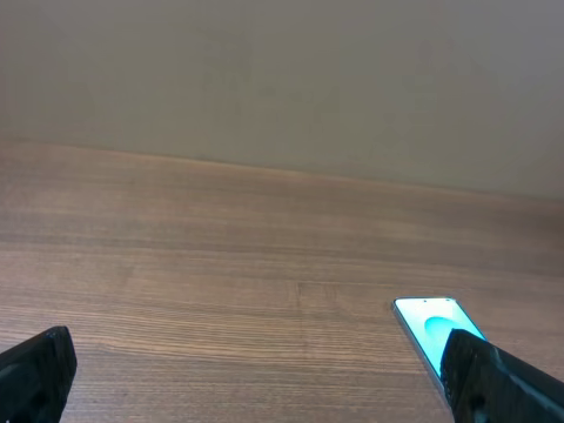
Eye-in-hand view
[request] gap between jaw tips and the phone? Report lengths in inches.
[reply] 12.3
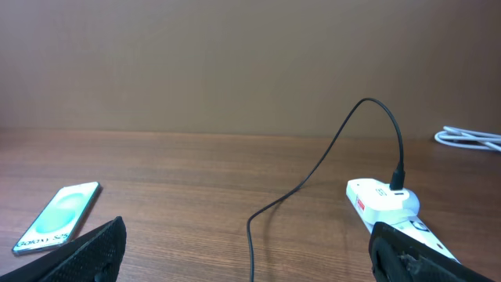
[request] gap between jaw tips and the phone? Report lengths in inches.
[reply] 15.2
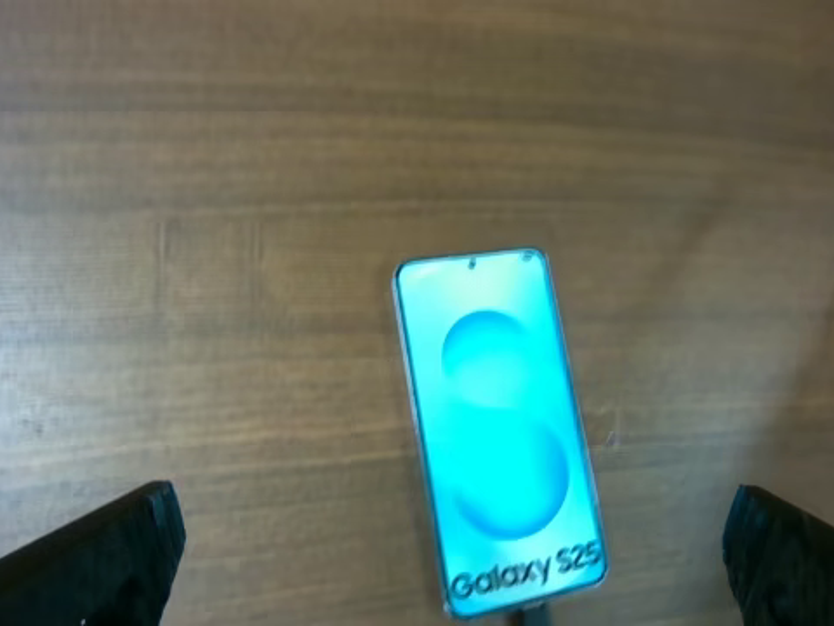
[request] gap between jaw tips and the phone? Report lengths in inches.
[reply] 5.6
